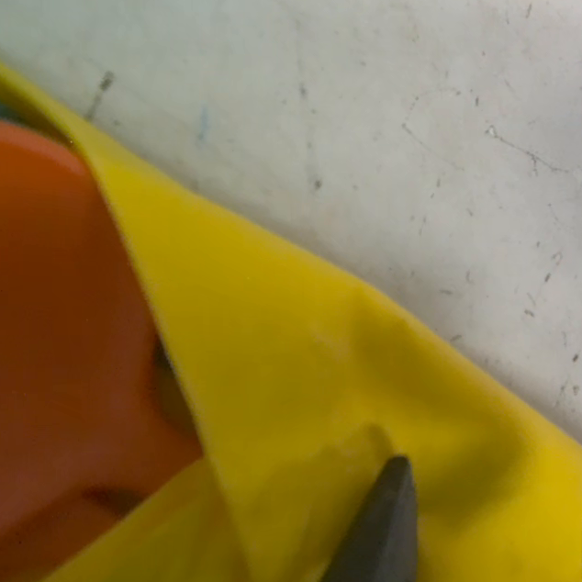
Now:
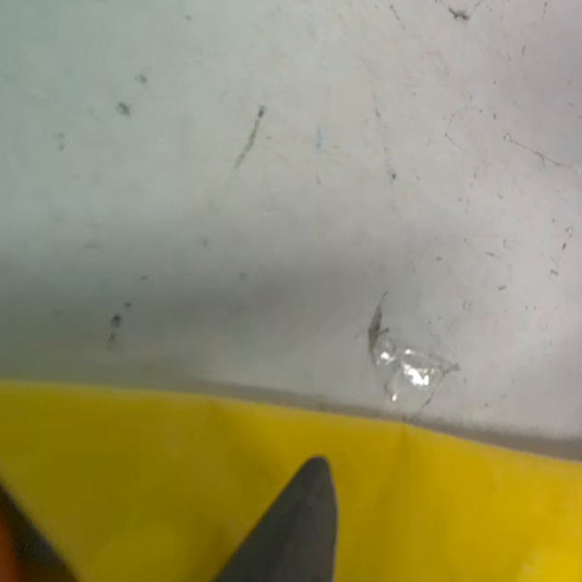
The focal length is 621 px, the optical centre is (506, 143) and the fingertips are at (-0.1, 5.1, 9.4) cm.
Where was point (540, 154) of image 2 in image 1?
[532, 155]
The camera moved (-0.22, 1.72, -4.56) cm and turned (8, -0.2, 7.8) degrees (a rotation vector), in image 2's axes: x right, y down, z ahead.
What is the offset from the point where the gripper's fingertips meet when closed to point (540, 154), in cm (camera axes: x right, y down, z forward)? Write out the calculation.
In image 1: (532, 155)
Lens distortion: small
With the camera's turn undone = (532, 155) rotated by (-8, 0.2, -7.8) degrees = (542, 238)
Shift in y = 238 − 154 = 84 px
Pixels from centre = 238 − 143 = 95 px
Depth = (focal length × move down − pixels from centre × move ahead) / shift = (621 × 1.72 − 95 × (-4.56)) / 84 = (1068.12 − (-433.2)) / 84 = 1501.32 / 84 = 17.9 cm
Right of the camera = (x − centre x) × depth / focal length = (540 − 506) × 17.9 / 621 = 1.0 cm
Down from the camera = (y − centre y) × depth / focal length = (154 − 143) × 17.9 / 621 = 0.3 cm
Offset = (right, down, depth) − fingertips = (1.0, 0.3, 17.9) − (-0.1, 5.1, 9.4) = (1.1, -4.8, 8.5) cm
If I closed now, would that point be between the fingertips? no
